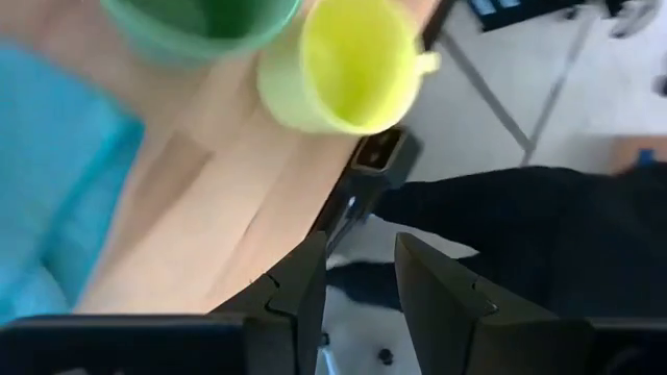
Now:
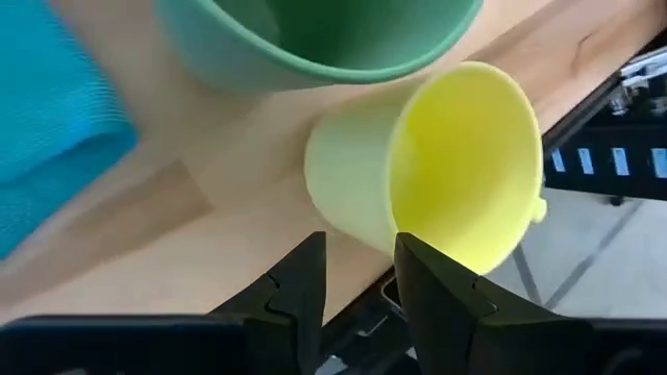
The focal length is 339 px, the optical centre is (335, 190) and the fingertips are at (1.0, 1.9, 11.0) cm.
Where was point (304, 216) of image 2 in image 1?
[279, 133]
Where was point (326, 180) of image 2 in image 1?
[282, 101]
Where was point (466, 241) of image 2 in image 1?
[389, 101]
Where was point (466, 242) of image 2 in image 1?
[389, 102]
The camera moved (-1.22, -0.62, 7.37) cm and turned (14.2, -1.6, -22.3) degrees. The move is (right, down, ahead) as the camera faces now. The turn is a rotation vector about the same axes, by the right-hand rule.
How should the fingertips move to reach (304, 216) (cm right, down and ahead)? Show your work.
Same point in image 1: (279, 133)
Lens distortion: small
Corrected for the turn = (279, 133) rotated by (-14.2, 1.6, 22.3) degrees = (299, 201)
Disparity in y = 201 - 216 = -15 px
Pixels from centre = 201 - 190 = 11 px
Depth = (focal length × move down - pixels from centre × move ahead) / disparity = (339 × (-0.62) - 11 × 7.37) / (-15) = (-210.18 - 81.07) / (-15) = -291.25 / (-15) = 19.4 cm
Right of the camera = (x - centre x) × depth / focal length = (304 - 335) × 19.4 / 339 = -1.8 cm
Down from the camera = (y - centre y) × depth / focal length = (216 - 190) × 19.4 / 339 = 1.5 cm
Offset = (right, down, depth) - fingertips = (-1.8, 1.5, 19.4) - (1.0, 1.9, 11.0) = (-2.8, -0.4, 8.4) cm
Between the fingers? no
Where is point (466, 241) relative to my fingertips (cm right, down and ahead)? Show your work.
Same point in image 1: (389, 101)
Lens distortion: small
Corrected for the turn = (389, 101) rotated by (-14.2, 1.6, 22.3) degrees = (410, 213)
Disparity in x = 410 - 466 = -56 px
Pixels from centre = 410 - 335 = 75 px
Depth = (focal length × move right - pixels from centre × move ahead) / disparity = (339 × (-1.22) - 75 × 7.37) / (-56) = (-413.58 - 552.75) / (-56) = -966.33 / (-56) = 17.3 cm
Right of the camera = (x - centre x) × depth / focal length = (466 - 335) × 17.3 / 339 = 6.7 cm
Down from the camera = (y - centre y) × depth / focal length = (241 - 190) × 17.3 / 339 = 2.6 cm
Offset = (right, down, depth) - fingertips = (6.7, 2.6, 17.3) - (1.0, 1.9, 11.0) = (5.7, 0.7, 6.3) cm
Between the fingers? no
